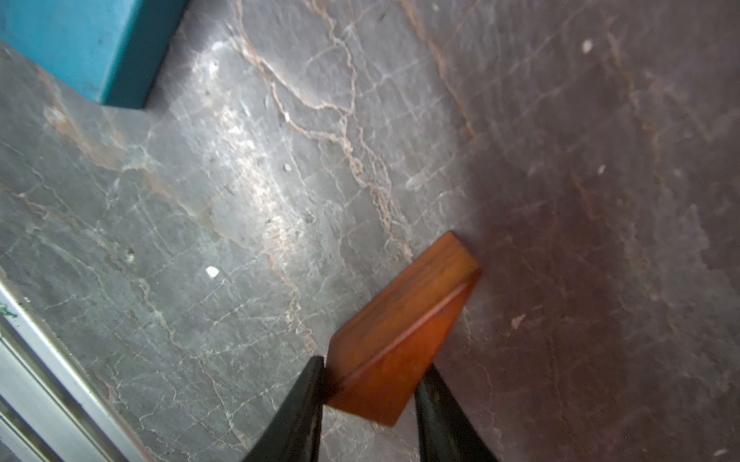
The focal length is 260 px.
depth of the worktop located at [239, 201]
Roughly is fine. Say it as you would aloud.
Nine centimetres
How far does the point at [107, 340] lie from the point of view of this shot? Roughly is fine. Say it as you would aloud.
Eleven centimetres
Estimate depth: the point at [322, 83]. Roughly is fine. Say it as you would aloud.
Eight centimetres
